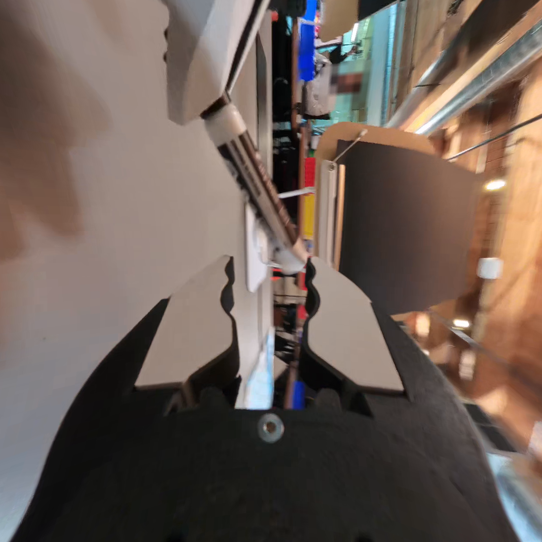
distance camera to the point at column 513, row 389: 2898 millimetres.
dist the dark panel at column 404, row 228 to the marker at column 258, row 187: 385 millimetres.
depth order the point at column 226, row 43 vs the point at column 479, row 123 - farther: The point at column 479, row 123.
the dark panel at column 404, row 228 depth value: 404 millimetres.
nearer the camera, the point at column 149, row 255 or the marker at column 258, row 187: The marker at column 258, row 187.
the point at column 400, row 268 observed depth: 415 millimetres.
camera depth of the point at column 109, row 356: 70 millimetres.
